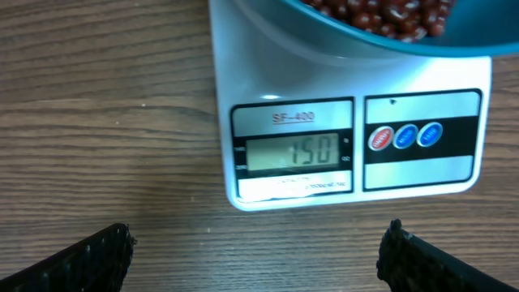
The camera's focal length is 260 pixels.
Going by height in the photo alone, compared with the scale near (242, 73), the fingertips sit lower.
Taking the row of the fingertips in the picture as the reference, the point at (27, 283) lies below it.
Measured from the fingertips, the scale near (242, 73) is 8.6 cm away.
